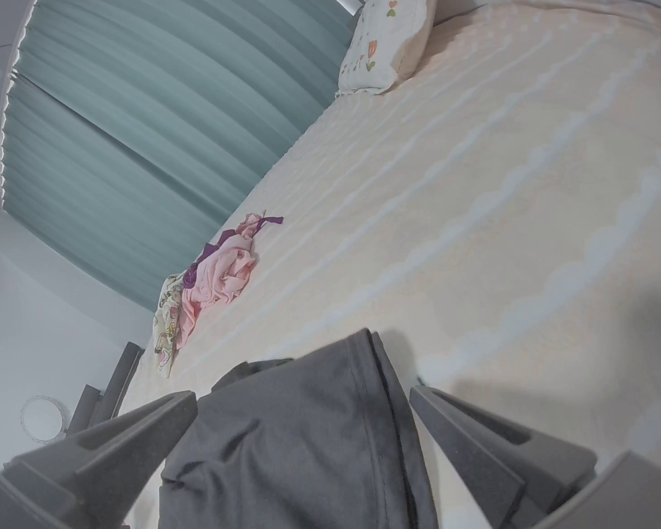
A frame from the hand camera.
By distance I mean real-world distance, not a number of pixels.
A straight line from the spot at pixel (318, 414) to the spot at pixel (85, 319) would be 2.976 metres long.
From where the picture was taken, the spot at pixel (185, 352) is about 0.455 metres away.
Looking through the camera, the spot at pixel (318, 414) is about 0.126 metres away.
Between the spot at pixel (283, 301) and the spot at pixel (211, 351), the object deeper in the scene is the spot at pixel (211, 351).
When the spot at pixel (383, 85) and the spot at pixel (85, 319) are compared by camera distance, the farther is the spot at pixel (85, 319).
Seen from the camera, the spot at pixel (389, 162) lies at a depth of 0.278 metres.
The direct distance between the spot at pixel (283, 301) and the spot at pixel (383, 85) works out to 0.503 metres.
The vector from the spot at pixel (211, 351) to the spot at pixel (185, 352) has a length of 0.186 metres.
